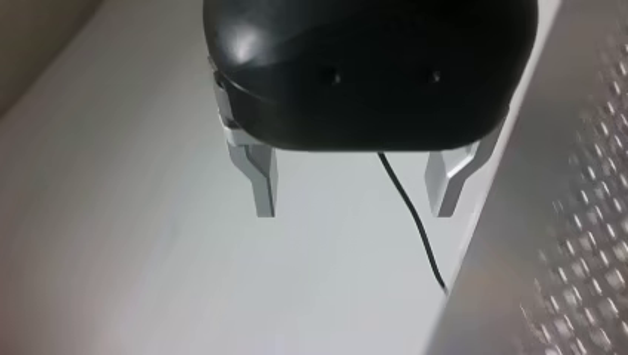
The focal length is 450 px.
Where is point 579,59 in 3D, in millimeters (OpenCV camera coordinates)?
(218, -110, 378)

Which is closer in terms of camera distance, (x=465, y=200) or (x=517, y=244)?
(x=517, y=244)

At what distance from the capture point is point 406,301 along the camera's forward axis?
1.120ft

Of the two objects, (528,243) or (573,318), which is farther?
(528,243)

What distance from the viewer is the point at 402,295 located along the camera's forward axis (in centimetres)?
34.5

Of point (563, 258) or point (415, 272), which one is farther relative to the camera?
point (415, 272)

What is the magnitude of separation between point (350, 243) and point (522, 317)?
14.3 cm

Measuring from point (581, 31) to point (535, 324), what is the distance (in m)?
0.261

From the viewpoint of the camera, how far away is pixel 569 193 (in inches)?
12.82

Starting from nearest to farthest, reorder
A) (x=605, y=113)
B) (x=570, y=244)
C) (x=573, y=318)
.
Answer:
1. (x=573, y=318)
2. (x=570, y=244)
3. (x=605, y=113)

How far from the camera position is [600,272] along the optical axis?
0.294 m

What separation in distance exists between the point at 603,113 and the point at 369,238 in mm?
205

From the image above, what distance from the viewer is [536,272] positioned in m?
0.306

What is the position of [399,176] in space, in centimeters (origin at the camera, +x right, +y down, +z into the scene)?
(6.8, -1.3, 38.2)

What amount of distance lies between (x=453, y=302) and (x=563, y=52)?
24.0 cm

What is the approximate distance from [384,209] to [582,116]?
17.0 cm

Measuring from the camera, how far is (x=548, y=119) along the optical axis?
36.0cm

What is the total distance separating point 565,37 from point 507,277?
8.96 inches

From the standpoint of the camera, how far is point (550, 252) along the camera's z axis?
31.0 centimetres

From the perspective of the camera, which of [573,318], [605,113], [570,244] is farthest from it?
[605,113]

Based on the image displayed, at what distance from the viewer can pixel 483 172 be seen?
1.163 feet

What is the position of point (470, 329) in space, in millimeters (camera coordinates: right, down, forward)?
(101, 92, 301)

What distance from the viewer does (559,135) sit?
35.0 cm
